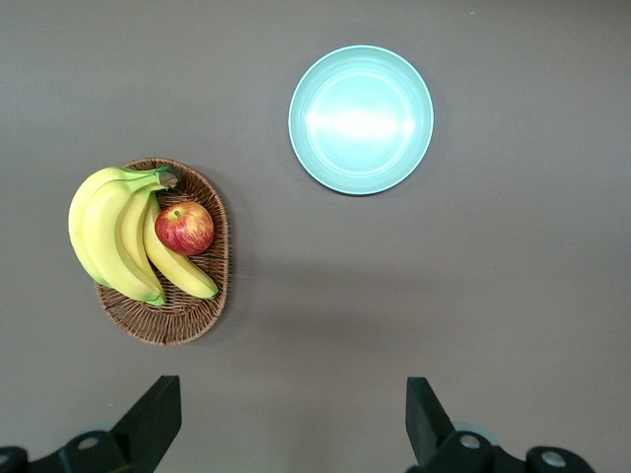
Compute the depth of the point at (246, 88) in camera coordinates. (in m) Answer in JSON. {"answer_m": 0.547}
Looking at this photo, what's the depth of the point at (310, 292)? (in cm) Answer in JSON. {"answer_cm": 58.7}
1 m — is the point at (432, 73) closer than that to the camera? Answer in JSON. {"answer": true}
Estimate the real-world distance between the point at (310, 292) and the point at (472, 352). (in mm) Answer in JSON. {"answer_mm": 267}
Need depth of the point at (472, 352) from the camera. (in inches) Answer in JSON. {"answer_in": 23.1}
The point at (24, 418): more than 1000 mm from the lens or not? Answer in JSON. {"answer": false}
